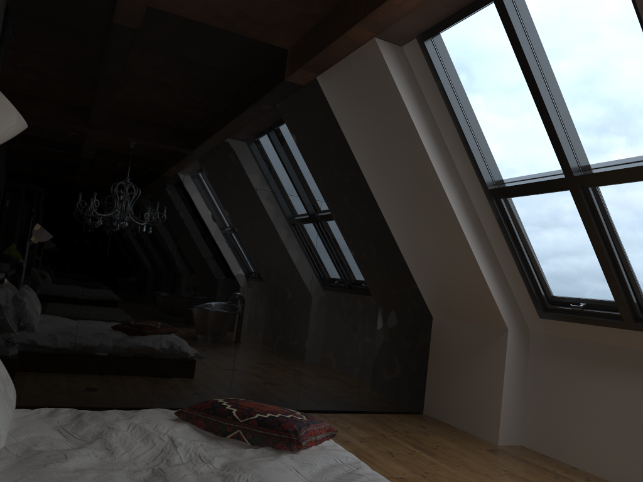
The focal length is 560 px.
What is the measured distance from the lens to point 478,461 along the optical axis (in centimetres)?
425

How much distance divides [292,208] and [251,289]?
2.77ft

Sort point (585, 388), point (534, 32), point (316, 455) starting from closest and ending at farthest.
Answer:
1. point (316, 455)
2. point (534, 32)
3. point (585, 388)

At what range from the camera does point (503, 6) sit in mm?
3541

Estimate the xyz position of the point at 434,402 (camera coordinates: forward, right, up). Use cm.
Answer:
(567, 115, -165)

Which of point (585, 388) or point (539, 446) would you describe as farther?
point (539, 446)

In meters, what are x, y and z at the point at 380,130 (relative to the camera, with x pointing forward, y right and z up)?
(4.96, 0.52, 0.98)

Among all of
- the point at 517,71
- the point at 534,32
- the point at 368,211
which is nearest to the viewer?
the point at 534,32

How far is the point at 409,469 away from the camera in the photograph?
387 cm

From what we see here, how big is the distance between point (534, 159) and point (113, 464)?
11.0ft

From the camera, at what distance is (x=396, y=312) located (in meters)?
5.70

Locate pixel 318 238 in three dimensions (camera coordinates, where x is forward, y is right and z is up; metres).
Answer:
(5.34, -0.03, 0.02)

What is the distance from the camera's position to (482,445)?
477cm

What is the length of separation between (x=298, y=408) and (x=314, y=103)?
290 centimetres

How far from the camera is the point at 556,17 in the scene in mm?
3366

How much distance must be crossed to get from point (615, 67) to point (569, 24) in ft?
1.24

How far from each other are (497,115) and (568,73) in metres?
0.69

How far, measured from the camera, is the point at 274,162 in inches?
204

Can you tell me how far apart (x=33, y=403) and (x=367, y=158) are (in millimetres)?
3520

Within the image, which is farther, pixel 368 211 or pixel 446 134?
pixel 368 211

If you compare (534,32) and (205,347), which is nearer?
(534,32)

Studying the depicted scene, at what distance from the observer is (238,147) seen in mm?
5022

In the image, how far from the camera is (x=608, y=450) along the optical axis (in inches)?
165
